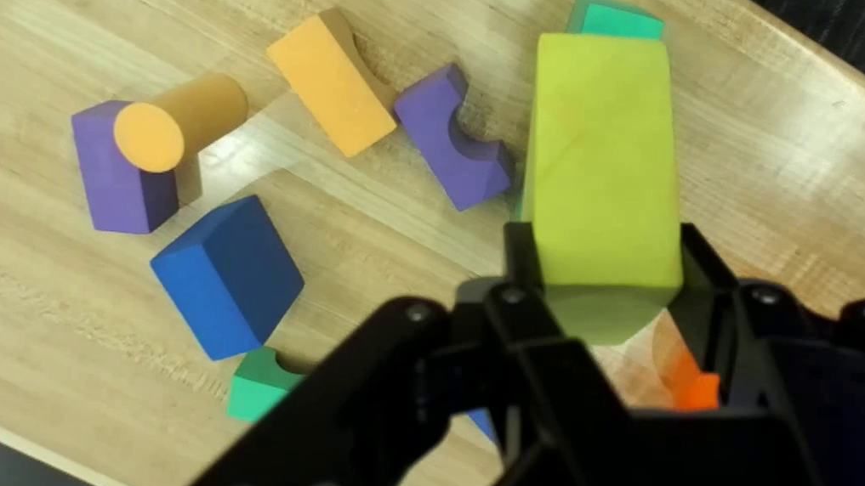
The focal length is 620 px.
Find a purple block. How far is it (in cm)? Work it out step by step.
Position in the image: (472, 165)
Edge pixels: (421, 80), (490, 198)
Span in the image = sqrt((490 - 421)**2 + (198 - 80)**2) = 137 px
Actual span ~ 7.8 cm
Depth = focal length * actual span / span in the image = 620 * 7.8 / 137 = 35.3 cm
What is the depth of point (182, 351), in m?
0.48
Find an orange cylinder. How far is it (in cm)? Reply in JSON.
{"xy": [169, 125], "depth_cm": 32.6}
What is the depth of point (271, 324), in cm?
39.0
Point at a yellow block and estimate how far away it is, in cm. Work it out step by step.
Position in the image: (347, 97)
Edge pixels: (299, 26), (378, 139)
Span in the image = sqrt((378 - 299)**2 + (139 - 26)**2) = 138 px
Actual span ~ 7.4 cm
Depth = focal length * actual span / span in the image = 620 * 7.4 / 138 = 33.2 cm
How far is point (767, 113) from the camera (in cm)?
37.5
